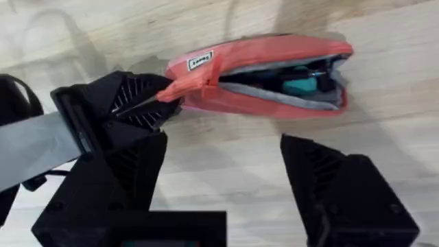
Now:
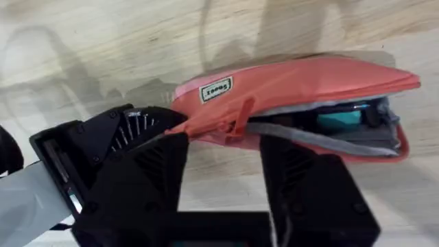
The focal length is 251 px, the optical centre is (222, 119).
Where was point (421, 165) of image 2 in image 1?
[372, 130]
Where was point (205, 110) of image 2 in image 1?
[189, 74]
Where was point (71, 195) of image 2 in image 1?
[82, 139]
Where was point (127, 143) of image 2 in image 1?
[127, 101]
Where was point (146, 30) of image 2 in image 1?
[145, 14]
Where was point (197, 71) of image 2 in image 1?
[187, 49]
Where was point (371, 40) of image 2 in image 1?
[327, 22]
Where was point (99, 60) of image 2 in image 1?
[106, 39]
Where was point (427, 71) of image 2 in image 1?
[372, 49]
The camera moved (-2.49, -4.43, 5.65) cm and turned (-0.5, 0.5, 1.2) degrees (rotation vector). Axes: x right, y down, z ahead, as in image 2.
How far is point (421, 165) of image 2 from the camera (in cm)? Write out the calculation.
In image 1: (372, 130)
Lens distortion: small
Corrected for the turn = (372, 130) rotated by (0.5, -0.5, -1.2) degrees = (369, 125)
Shift in x = 369 − 421 = -52 px
Pixels from centre = 369 − 222 = 147 px
Depth = (focal length × move right − pixels from centre × move ahead) ÷ shift = (251 × (-2.49) − 147 × 5.65) ÷ (-52) = (-624.99 − 830.55) ÷ (-52) = -1455.54 ÷ (-52) = 28.0 cm
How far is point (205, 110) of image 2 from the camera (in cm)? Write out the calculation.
In image 1: (189, 74)
Lens distortion: small
Corrected for the turn = (189, 74) rotated by (0.5, -0.5, -1.2) degrees = (186, 72)
Shift in y = 72 − 110 = -38 px
Pixels from centre = 72 − 119 = -47 px
Depth = (focal length × move down − pixels from centre × move ahead) ÷ shift = (251 × (-4.43) − (-47) × 5.65) ÷ (-38) = (-1111.93 − (-265.55)) ÷ (-38) = -846.38 ÷ (-38) = 22.3 cm
